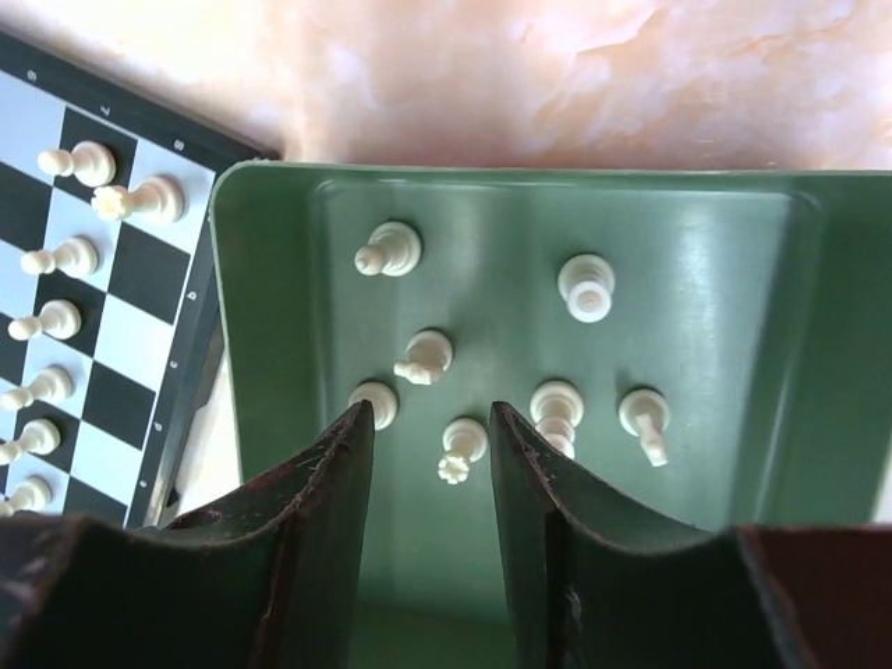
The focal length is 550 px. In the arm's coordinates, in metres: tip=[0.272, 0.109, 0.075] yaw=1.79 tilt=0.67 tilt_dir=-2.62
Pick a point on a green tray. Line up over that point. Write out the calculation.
Green tray: at (750, 314)
Spot straight below the gripper: (472, 354)
Offset right in the picture: about 0.096 m
Offset up in the picture: about 0.021 m
Picture right, in the arm's axes = (cos(yaw), sin(yaw)) = (cos(1.79), sin(1.79)) = (-0.217, 0.976)
Picture up, in the arm's axes = (-sin(yaw), cos(yaw)) = (-0.976, -0.217)
Move = offset right * picture right + offset up * picture up = 0.096 * (-0.217, 0.976) + 0.021 * (-0.976, -0.217) = (-0.041, 0.089) m
New position = tip + move = (0.272, 0.109) + (-0.041, 0.089) = (0.231, 0.198) m
Distance to move = sqrt((-0.041)^2 + 0.089^2) = 0.098 m
Lined up to begin with (within 0.02 m)? 0.098 >= 0.02, so no
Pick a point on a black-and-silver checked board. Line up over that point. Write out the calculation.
Black-and-silver checked board: at (141, 361)
Spot straight below the gripper: (472, 354)
Offset right in the picture: about -0.135 m
Offset up in the picture: about -0.009 m
Picture right, in the arm's axes = (cos(yaw), sin(yaw)) = (cos(1.79), sin(1.79)) = (-0.217, 0.976)
Picture up, in the arm's axes = (-sin(yaw), cos(yaw)) = (-0.976, -0.217)
Move = offset right * picture right + offset up * picture up = -0.135 * (-0.217, 0.976) + (-0.009) * (-0.976, -0.217) = (0.038, -0.130) m
New position = tip + move = (0.272, 0.109) + (0.038, -0.130) = (0.310, -0.021) m
Distance to move = sqrt(0.038^2 + (-0.130)^2) = 0.135 m
Lined up to begin with (within 0.02 m)? 0.135 >= 0.02, so no
